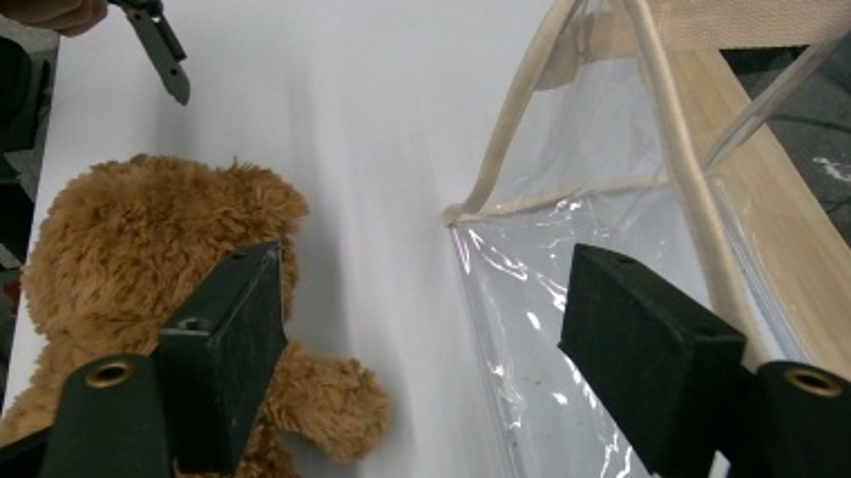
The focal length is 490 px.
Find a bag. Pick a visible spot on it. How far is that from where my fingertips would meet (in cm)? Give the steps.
Where the fingertips would meet: pixel (415, 267), depth ≈ 11.2 cm
Bag: pixel (639, 166), depth ≈ 37.1 cm
Forward = object depth - fingertip depth = 37.1 - 11.2 = 25.9 cm
Right of the fingertips ≈ 19.3 cm
Down from the fingertips ≈ -6.2 cm
Distance = sqrt(forward^2 + right^2 + down^2) = sqrt(25.9^2 + 19.3^2 + (-6.2)^2) = 32.9 cm
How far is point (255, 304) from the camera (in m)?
0.08
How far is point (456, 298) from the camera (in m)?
0.33
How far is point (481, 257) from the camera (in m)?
0.34
